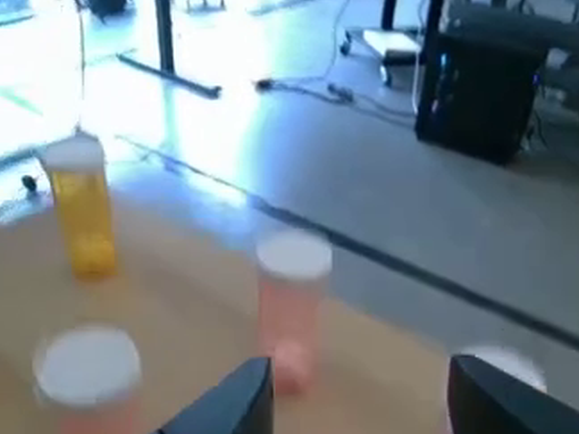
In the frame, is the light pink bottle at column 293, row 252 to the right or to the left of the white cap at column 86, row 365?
right

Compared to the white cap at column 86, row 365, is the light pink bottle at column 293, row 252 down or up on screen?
up

